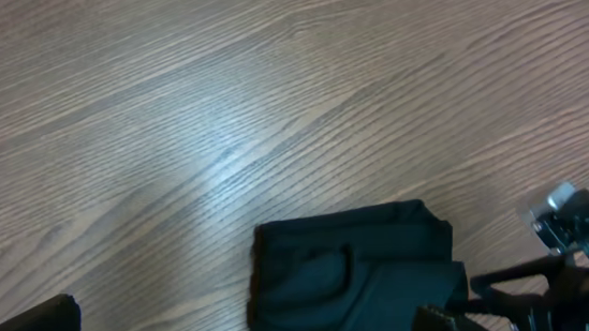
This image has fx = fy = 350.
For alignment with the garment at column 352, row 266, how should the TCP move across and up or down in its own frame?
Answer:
4.0in right and 5.6in down
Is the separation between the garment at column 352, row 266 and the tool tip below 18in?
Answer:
Yes
